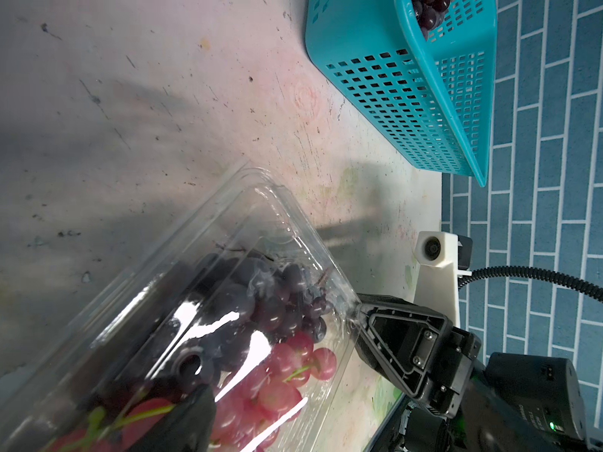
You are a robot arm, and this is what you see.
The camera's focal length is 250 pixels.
Right now, the basket at pixel (407, 97) is 22.9 centimetres from the gripper tips.
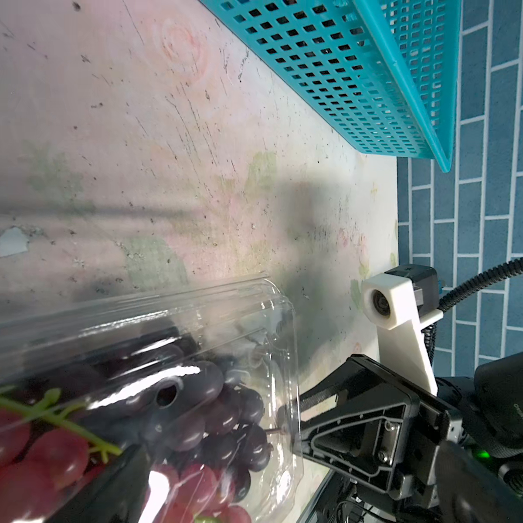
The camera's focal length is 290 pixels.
Right now, the basket at pixel (334, 68) is 22.9 centimetres from the gripper tips.
